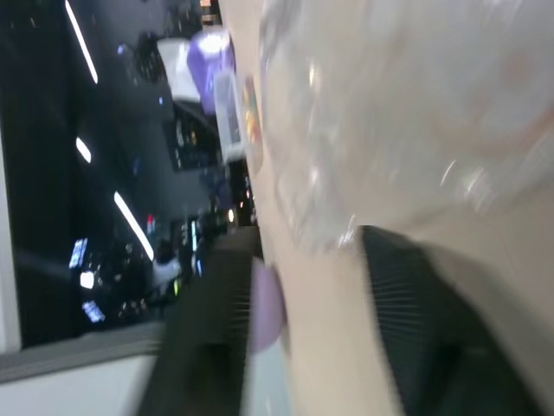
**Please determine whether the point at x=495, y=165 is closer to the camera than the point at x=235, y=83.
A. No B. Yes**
B. Yes

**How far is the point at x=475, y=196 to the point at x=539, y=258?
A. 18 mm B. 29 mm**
A. 18 mm

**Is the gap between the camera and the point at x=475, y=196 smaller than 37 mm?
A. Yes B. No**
B. No

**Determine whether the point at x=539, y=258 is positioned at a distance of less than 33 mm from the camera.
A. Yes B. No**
B. No

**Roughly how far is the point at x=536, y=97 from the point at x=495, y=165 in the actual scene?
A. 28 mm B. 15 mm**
B. 15 mm

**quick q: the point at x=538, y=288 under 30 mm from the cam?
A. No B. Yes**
A. No

